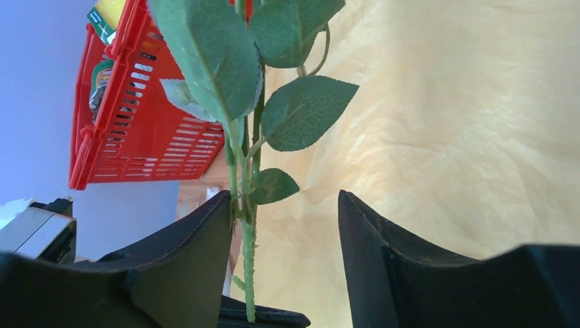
Point [340, 49] or point [467, 31]: which one is nearer the camera? Tell me briefly.
Point [467, 31] is nearer the lens.
Work out how far point [100, 85] is from the camera's viewpoint. A rough figure will do. Tell me briefly.
Depth: 58 cm.
Please tell me the depth of point [446, 244] as seen from the camera. A rough figure will do. Tell me briefly.
Roughly 28 cm from the viewpoint.
In this picture, how far from the camera is point [387, 102]? A rough figure will do. Tell me briefly.
It's about 34 cm away.
